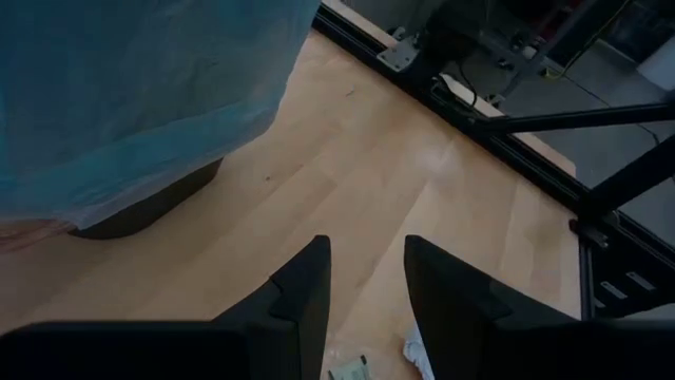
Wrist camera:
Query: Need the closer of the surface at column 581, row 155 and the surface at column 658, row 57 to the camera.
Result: surface at column 581, row 155
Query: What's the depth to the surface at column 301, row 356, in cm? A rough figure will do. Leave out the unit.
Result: 6
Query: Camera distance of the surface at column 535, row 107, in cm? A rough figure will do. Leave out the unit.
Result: 272
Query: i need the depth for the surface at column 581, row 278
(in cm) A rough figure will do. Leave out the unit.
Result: 47
